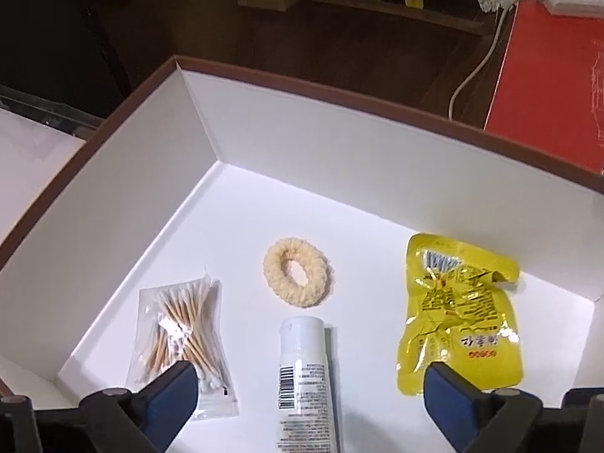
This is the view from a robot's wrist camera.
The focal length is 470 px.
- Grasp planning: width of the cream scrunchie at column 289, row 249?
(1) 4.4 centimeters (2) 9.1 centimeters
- 1
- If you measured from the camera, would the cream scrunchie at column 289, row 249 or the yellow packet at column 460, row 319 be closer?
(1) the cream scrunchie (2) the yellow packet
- 2
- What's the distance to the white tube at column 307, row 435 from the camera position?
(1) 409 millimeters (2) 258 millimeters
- 2
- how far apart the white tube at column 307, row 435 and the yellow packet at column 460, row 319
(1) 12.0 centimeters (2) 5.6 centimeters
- 1
